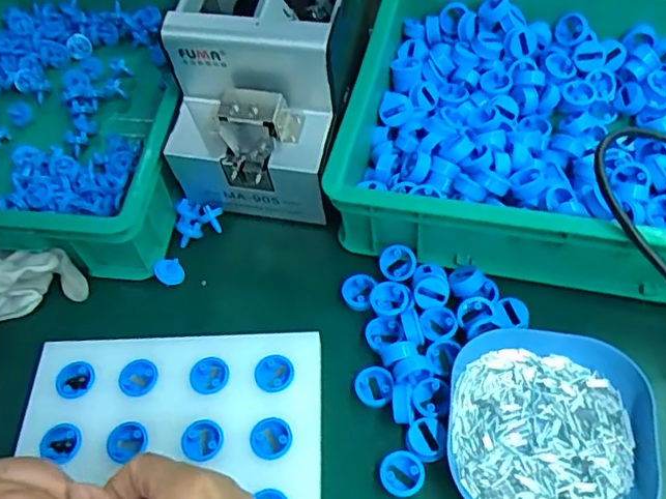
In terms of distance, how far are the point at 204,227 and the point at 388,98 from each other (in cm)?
19.3

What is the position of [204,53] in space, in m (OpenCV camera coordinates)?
(-0.095, -0.145, 0.470)

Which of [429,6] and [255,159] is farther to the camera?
[429,6]

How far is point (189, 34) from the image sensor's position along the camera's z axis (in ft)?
1.538

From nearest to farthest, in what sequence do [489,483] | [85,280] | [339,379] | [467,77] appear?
[489,483]
[339,379]
[85,280]
[467,77]

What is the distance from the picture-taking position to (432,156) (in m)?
0.486

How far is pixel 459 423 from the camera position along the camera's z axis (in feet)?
1.373

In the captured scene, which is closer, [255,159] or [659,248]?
[659,248]

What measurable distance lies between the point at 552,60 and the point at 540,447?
33.1 centimetres

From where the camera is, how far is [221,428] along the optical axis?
1.370 ft

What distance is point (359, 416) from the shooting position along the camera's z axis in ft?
1.434

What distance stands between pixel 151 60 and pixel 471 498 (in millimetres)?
550

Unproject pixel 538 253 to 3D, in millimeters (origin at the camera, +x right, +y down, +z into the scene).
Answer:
(148, 3, 463)

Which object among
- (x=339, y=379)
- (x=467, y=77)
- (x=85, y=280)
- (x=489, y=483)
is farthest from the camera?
(x=467, y=77)

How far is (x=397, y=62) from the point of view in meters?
0.561

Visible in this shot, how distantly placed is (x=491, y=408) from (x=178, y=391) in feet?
0.697

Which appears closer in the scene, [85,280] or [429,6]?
[85,280]

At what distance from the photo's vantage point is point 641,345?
463 mm

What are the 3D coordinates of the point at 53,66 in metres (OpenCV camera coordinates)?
(-0.310, -0.203, 0.700)

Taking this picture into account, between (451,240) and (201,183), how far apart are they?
203mm

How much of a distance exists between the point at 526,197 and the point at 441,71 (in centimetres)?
16.2

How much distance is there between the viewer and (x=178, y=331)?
466 millimetres

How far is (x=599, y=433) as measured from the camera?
412mm
